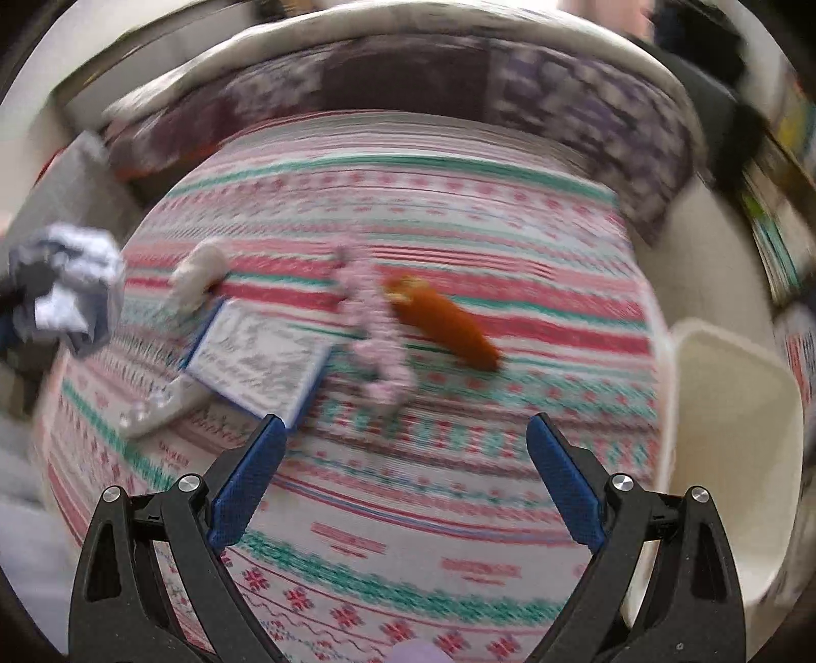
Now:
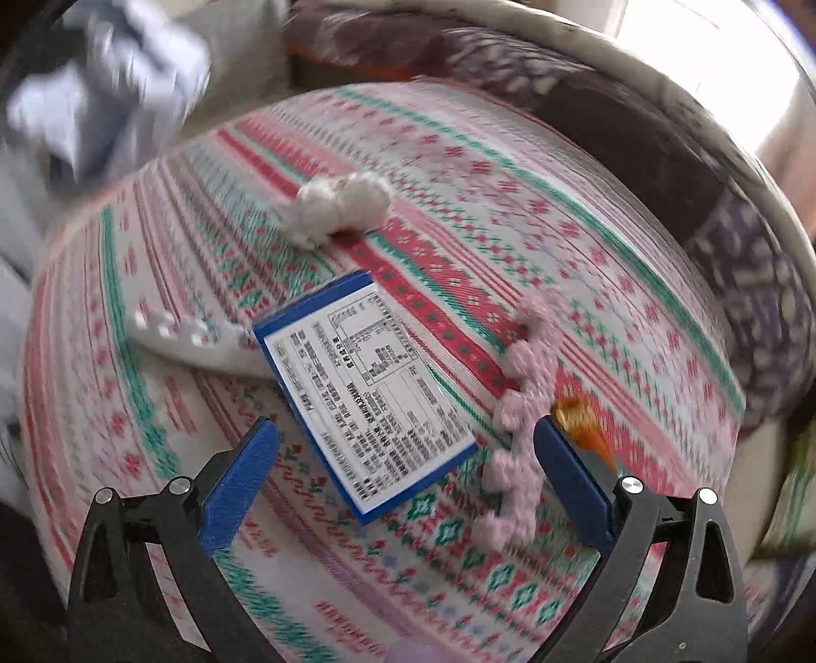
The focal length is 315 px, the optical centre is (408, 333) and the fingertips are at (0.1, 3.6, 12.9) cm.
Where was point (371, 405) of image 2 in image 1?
[257, 362]
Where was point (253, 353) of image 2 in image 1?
[192, 387]
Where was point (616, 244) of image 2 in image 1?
[398, 160]
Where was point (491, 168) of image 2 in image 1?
[287, 177]
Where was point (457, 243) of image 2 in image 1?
[282, 242]
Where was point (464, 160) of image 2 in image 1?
[267, 185]
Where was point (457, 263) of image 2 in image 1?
[287, 255]
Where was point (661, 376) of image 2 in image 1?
[484, 220]
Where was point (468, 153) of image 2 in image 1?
[267, 179]
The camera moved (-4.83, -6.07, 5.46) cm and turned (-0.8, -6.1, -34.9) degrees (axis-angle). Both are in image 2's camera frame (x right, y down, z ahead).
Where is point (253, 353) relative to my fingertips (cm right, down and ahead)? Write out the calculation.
Match in image 1: (192, 387)
Lens distortion: too large to triangulate
Estimated depth ≈ 14.0 cm
Right of the camera ≈ -7.5 cm
Down from the camera ≈ 1.0 cm
From the fingertips = (right, down, depth) − fingertips = (-7.5, 1.0, 14.0) − (0.1, 3.6, 12.9) = (-7.6, -2.6, 1.1) cm
Would the fingertips close on that exact spot? no
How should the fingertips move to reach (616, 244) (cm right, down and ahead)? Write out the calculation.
Match in image 1: (398, 160)
Lens distortion: too large to triangulate
Estimated depth ≈ 19.2 cm
Right of the camera ≈ 15.7 cm
Down from the camera ≈ -6.7 cm
From the fingertips = (right, down, depth) − fingertips = (15.7, -6.7, 19.2) − (0.1, 3.6, 12.9) = (15.6, -10.3, 6.3) cm
Would the fingertips close on that exact spot? no
